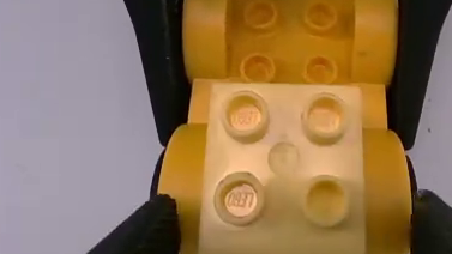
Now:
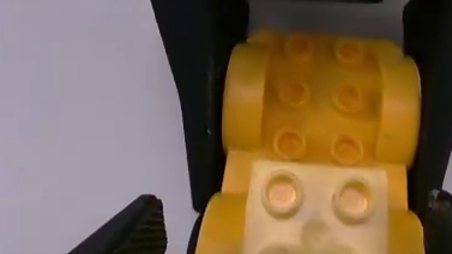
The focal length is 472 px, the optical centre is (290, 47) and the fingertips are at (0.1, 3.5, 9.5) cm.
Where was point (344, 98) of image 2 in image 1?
[316, 17]
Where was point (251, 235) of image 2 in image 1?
[212, 161]
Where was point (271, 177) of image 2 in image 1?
[232, 98]
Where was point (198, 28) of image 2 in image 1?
out of view
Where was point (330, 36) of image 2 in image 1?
out of view
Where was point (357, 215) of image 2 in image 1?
[329, 133]
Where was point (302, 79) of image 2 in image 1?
out of view
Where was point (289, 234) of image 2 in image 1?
[254, 157]
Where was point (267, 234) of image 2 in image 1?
[230, 158]
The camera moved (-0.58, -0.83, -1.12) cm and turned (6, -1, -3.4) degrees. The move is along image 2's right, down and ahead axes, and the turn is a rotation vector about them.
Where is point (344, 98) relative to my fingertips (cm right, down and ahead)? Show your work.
Match in image 1: (316, 17)
Lens distortion: small
Corrected for the turn = (316, 17) rotated by (-6, 1, 3.4) degrees = (325, 68)
Disparity in y = 68 - 98 = -30 px
Pixels from centre = 68 - 47 = 21 px
Depth = (focal length * move down - pixels from centre * move ahead) / disparity = (472 * (-0.83) - 21 * (-1.12)) / (-30) = (-391.76 - (-23.52)) / (-30) = -368.24 / (-30) = 12.3 cm
Right of the camera = (x - centre x) * depth / focal length = (344 - 290) * 12.3 / 472 = 1.4 cm
Down from the camera = (y - centre y) * depth / focal length = (98 - 47) * 12.3 / 472 = 1.3 cm
Offset = (right, down, depth) - fingertips = (1.4, 1.3, 12.3) - (0.1, 3.5, 9.5) = (1.3, -2.2, 2.8) cm
Between the fingers? no
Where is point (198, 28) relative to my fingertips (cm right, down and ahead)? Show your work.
Match in image 1: out of view, so can't triangulate
Depth ≈ 11.9 cm
Right of the camera = (x - centre x) * depth / focal length = (198 - 290) * 11.9 / 472 = -2.3 cm
Down from the camera = (y - centre y) * depth / focal length = (28 - 47) * 11.9 / 472 = -0.5 cm
Offset = (right, down, depth) - fingertips = (-2.3, -0.5, 11.9) - (0.1, 3.5, 9.5) = (-2.4, -4.0, 2.4) cm
Between the fingers? no
